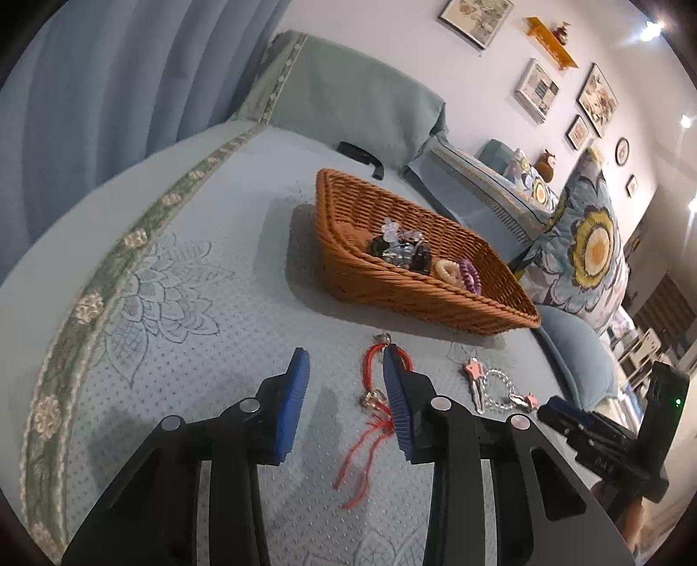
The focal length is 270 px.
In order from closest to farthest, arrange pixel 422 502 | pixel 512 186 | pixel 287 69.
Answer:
1. pixel 422 502
2. pixel 512 186
3. pixel 287 69

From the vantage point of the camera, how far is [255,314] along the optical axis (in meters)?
0.19

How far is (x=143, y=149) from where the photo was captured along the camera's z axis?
15.01 inches

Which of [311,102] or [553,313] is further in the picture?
[311,102]

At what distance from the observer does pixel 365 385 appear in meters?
0.18

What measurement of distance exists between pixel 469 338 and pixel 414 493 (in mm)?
197

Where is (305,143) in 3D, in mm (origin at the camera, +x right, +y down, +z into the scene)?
(-135, -460, 762)

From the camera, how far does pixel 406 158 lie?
104.8 centimetres

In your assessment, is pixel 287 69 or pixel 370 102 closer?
pixel 287 69

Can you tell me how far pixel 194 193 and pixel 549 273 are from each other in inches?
24.35

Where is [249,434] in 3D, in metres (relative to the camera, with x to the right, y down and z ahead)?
(-0.028, 0.043, 0.066)

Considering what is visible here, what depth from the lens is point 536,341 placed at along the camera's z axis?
421 mm

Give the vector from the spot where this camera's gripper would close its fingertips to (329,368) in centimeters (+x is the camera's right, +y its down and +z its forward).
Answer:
(-1.3, 2.1, 4.9)

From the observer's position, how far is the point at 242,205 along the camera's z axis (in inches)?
11.50

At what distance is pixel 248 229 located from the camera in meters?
0.26

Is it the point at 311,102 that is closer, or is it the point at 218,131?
the point at 218,131

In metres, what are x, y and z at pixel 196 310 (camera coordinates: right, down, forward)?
(-0.106, 0.016, 0.166)

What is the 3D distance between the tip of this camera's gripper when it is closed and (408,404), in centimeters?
5.5

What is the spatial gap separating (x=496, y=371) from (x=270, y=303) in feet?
0.81

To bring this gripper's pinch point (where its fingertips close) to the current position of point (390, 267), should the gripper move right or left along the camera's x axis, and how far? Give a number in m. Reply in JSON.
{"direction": "right", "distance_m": 0.031}

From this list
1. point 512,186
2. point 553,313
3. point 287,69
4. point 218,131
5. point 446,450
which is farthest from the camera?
point 287,69

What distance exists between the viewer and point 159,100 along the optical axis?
0.37m

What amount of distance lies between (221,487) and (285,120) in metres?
1.11

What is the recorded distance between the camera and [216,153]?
406 mm

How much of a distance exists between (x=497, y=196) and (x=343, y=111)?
0.68 meters

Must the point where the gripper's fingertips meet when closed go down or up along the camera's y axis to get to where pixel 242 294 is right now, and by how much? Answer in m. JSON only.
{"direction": "up", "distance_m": 0.030}

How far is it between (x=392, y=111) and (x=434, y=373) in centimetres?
109.8
